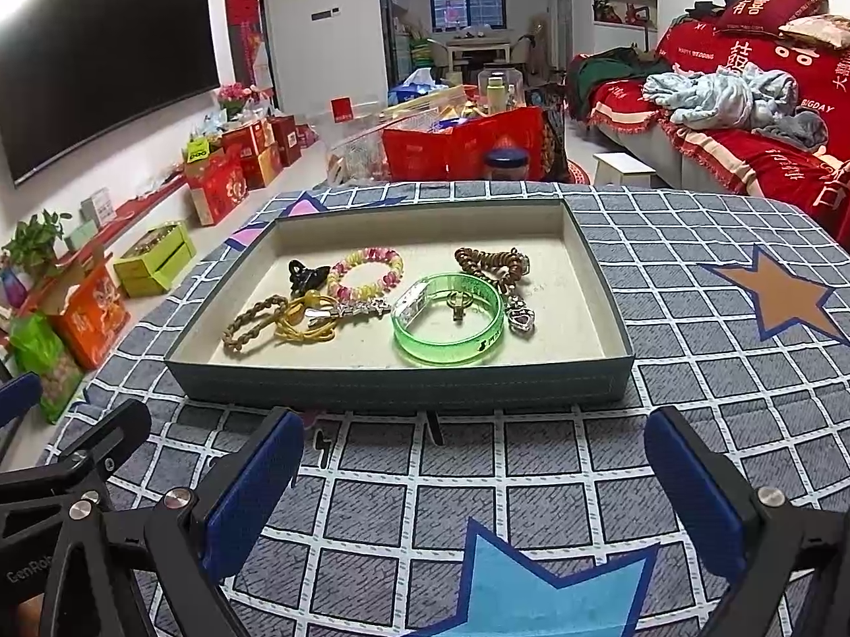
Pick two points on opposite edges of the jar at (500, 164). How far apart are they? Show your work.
True size ≈ 8.5 cm
Edge pixels: (485, 164), (528, 164)
Size in the image = 528 - 485 = 43 px
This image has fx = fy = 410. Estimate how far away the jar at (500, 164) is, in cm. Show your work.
Distance from the camera = focal length * true size / size in the image = 410 * 8.5 / 43 = 81.0 cm
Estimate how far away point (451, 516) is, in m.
0.17
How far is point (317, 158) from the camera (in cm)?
274.0
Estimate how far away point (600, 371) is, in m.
0.20
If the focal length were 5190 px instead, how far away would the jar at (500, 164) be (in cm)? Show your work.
Distance from the camera = focal length * true size / size in the image = 5190 * 8.5 / 43 = 1025.9 cm
